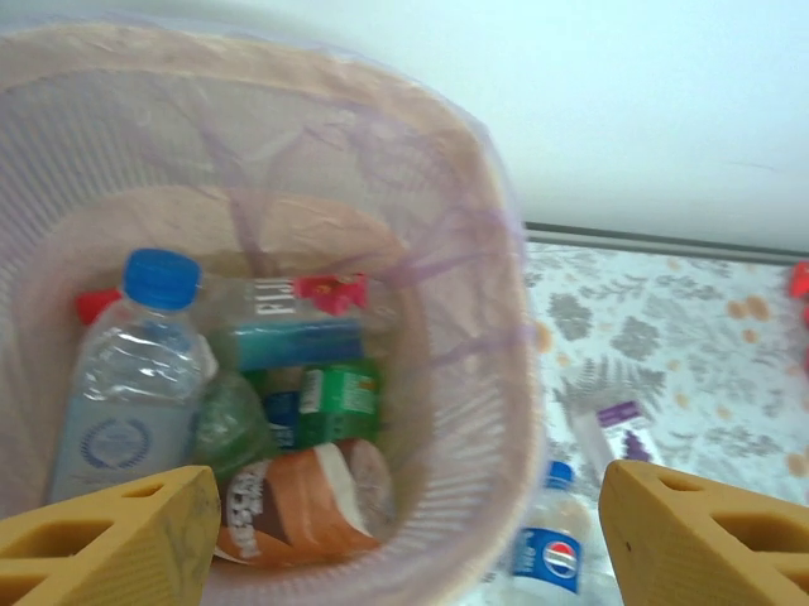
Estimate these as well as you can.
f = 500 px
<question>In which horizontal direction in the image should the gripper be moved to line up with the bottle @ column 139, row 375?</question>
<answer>Left</answer>
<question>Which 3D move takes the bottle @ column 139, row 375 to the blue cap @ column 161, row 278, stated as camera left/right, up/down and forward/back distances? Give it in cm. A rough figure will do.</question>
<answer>Right 1 centimetre; up 5 centimetres; back 1 centimetre</answer>
